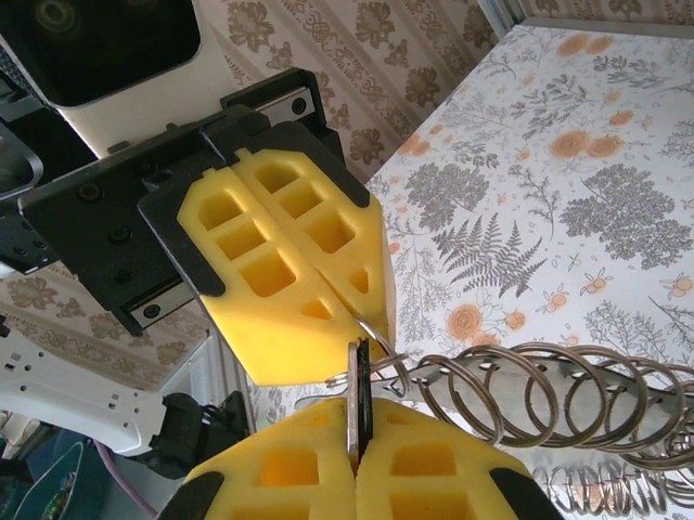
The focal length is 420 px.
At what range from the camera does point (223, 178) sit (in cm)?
11.3

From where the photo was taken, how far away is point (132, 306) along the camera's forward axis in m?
0.146

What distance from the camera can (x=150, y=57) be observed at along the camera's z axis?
112 mm

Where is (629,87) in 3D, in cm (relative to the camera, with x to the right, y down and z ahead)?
(31.3, -19.3, 46.8)

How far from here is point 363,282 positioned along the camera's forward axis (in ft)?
0.333

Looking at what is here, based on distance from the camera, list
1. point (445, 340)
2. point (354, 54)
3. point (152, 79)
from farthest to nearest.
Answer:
1. point (354, 54)
2. point (445, 340)
3. point (152, 79)

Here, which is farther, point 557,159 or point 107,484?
point 107,484

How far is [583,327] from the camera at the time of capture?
0.369 m

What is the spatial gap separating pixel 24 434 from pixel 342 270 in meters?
1.531

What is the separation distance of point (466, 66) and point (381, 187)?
0.286 m

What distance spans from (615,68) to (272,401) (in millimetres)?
613

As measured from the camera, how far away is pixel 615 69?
493 millimetres

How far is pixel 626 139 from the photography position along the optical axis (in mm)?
437

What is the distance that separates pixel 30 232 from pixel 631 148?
1.658 feet

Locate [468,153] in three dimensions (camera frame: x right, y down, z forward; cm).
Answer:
(16.7, -15.0, 59.4)

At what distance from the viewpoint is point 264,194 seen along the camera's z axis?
11.1cm

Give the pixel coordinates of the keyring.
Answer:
(542,402)

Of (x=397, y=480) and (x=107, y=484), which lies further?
(x=107, y=484)
